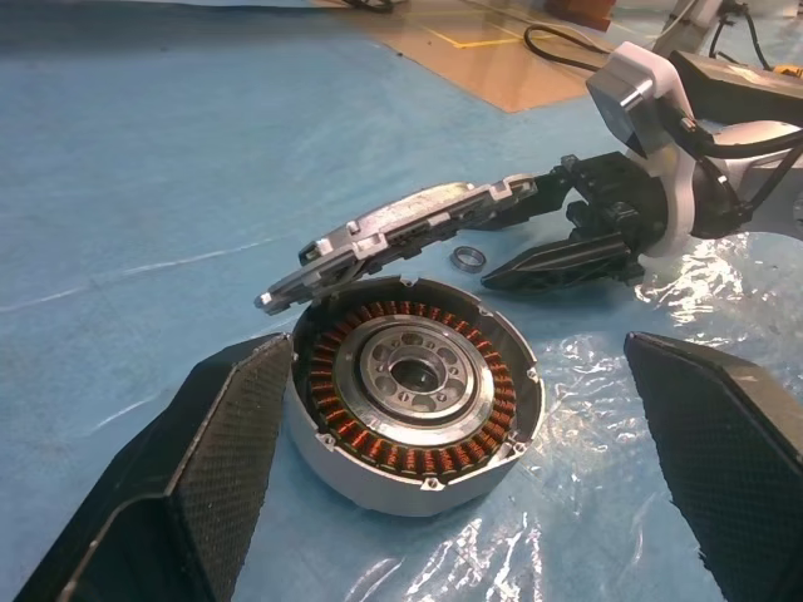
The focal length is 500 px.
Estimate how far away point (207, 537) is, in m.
0.065
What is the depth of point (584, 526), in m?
0.191
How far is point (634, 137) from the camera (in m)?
0.238
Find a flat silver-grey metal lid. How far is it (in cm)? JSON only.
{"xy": [402, 226], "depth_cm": 14.1}
